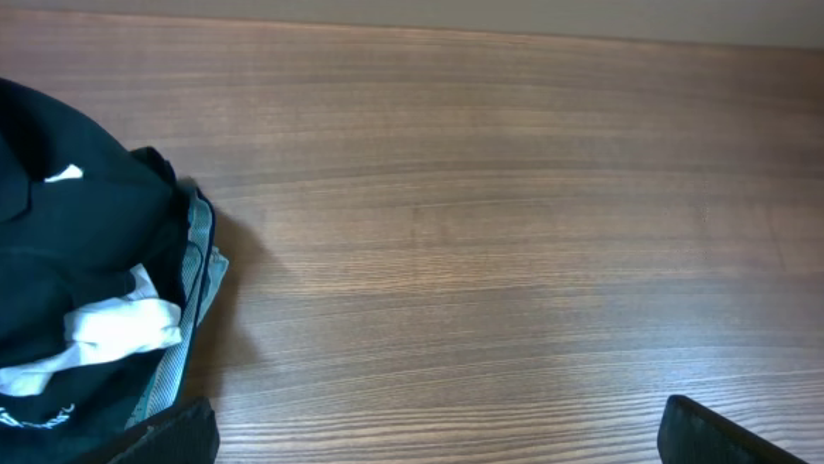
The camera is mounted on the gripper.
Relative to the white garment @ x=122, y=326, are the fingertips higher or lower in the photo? Lower
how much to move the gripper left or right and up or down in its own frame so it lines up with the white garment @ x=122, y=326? Left 9.1 in; down 4.7 in
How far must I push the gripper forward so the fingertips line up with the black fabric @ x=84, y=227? 9.1 in
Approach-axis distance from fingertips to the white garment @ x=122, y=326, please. 8.0 in
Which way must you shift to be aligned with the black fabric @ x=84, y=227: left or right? Left
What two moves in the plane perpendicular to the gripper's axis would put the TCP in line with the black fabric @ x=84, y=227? Left 10.1 in; down 2.1 in
